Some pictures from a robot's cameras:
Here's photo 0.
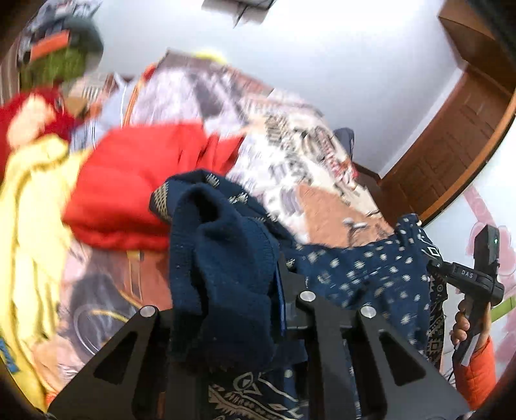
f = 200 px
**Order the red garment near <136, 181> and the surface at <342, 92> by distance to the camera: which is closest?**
The red garment near <136, 181>.

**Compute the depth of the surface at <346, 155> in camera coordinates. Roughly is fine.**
66 cm.

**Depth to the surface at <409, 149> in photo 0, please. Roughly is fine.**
164 cm.

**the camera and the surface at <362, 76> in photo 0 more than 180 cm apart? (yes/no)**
No.

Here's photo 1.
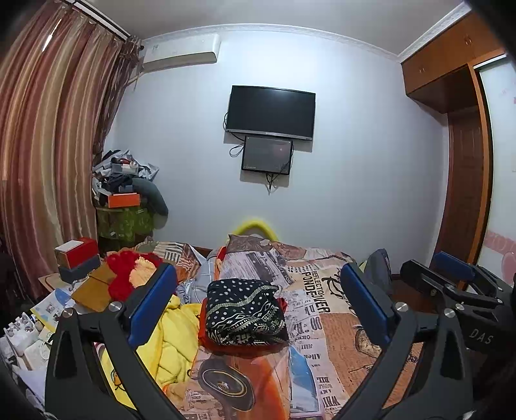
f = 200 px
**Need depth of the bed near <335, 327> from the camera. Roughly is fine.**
48 cm.

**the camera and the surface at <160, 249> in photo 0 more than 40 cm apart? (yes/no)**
No.

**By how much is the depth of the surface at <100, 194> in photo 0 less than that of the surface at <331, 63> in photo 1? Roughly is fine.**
127 cm.

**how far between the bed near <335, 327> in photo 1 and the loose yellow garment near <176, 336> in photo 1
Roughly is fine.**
45 cm.

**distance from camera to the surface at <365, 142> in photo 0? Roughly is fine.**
170 cm.

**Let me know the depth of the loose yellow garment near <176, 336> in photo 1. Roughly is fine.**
40 cm.

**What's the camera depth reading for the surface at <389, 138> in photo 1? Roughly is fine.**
154 cm.

